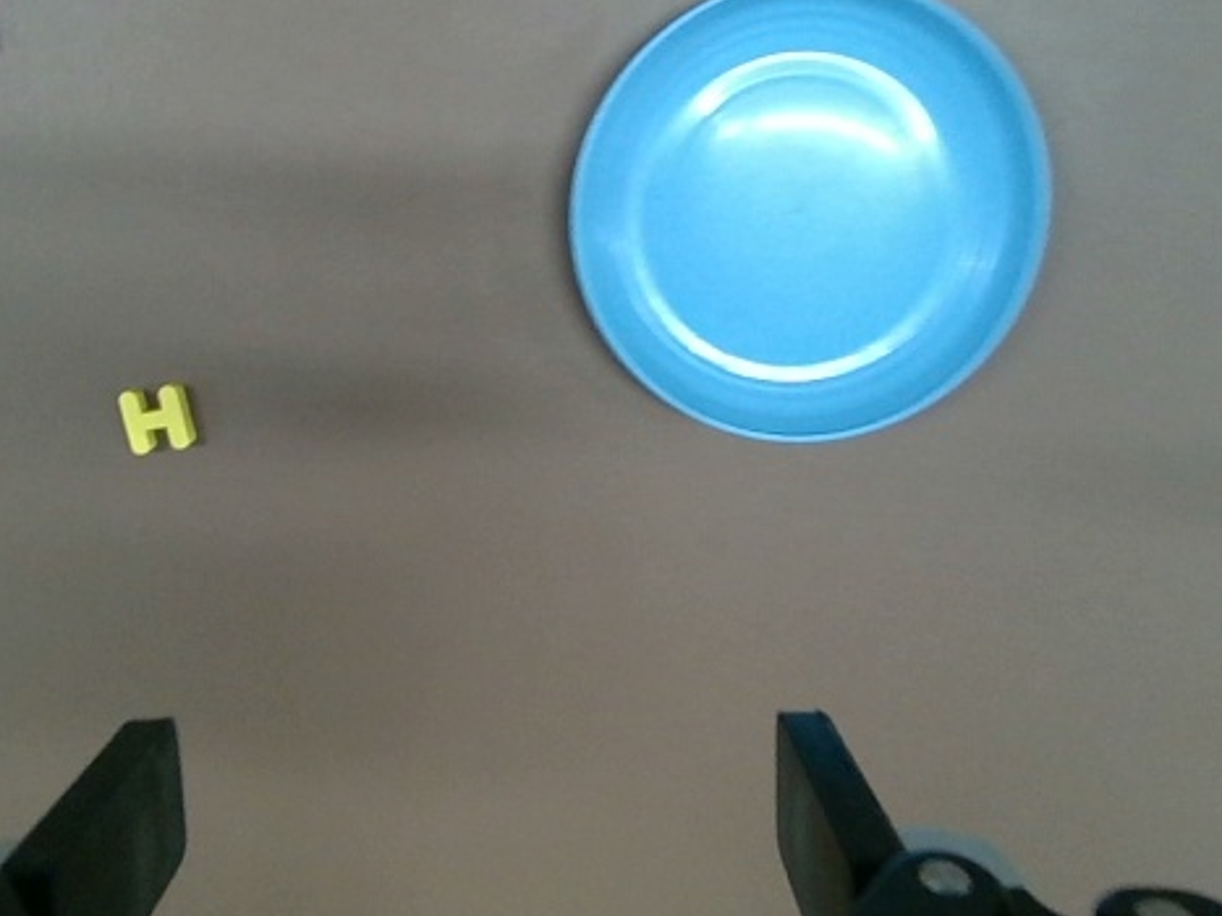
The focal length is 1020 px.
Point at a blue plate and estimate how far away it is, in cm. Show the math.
Pixel: (812, 197)
Opposite edges: (571, 208), (1050, 208)
Size in the image = 1050 - 571 = 479 px
Physical size ~ 19.9 cm
Distance from the camera = focal length * physical size / size in the image = 1020 * 19.9 / 479 = 42.4 cm
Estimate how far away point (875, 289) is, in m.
0.448
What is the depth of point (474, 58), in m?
0.442
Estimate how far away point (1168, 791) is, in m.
0.497
